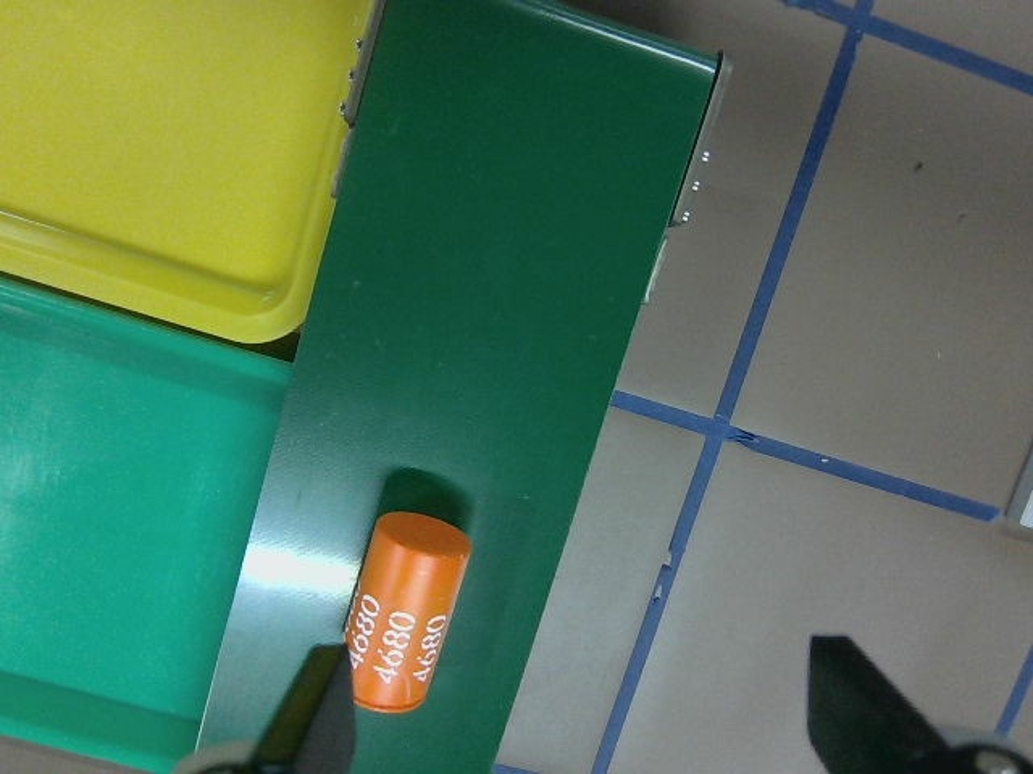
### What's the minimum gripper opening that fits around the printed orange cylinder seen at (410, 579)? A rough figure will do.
Approximately 5 centimeters

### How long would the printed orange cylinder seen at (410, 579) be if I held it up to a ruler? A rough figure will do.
Approximately 9 centimeters

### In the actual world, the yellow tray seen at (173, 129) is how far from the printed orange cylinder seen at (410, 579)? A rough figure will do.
Approximately 27 centimeters

